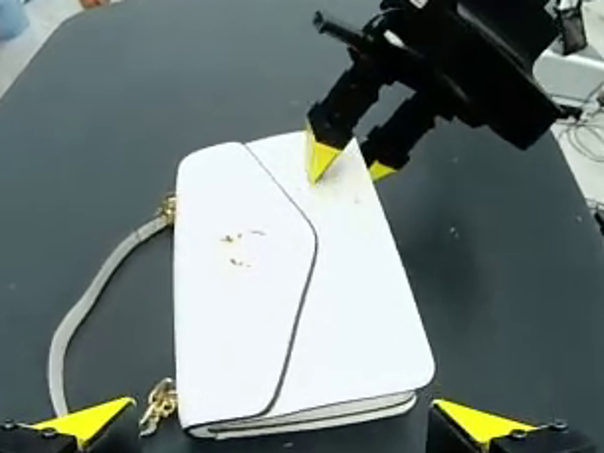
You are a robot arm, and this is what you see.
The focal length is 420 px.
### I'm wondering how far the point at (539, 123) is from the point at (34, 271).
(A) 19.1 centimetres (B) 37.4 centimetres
(B) 37.4 centimetres

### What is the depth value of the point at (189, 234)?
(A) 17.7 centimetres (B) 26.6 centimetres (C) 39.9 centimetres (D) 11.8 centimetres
(B) 26.6 centimetres

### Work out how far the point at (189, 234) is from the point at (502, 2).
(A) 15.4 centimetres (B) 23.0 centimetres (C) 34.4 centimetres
(B) 23.0 centimetres

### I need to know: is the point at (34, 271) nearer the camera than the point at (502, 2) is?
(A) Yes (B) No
(B) No

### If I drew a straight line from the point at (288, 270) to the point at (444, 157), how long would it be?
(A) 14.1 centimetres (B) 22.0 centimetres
(B) 22.0 centimetres

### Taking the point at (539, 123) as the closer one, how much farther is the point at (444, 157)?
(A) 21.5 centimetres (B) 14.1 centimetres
(A) 21.5 centimetres

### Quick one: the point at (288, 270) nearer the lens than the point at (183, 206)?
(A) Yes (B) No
(A) Yes

